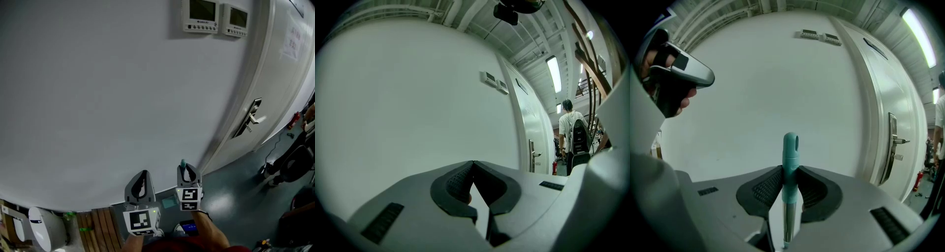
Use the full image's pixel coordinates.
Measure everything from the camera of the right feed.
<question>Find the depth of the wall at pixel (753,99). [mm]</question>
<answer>about 203 millimetres</answer>
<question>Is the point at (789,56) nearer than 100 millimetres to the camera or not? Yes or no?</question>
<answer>no</answer>
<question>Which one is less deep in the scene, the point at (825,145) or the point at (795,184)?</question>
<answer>the point at (795,184)</answer>
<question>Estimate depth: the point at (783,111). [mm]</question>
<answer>about 196 millimetres</answer>
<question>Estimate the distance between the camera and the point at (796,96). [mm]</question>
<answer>about 197 millimetres</answer>
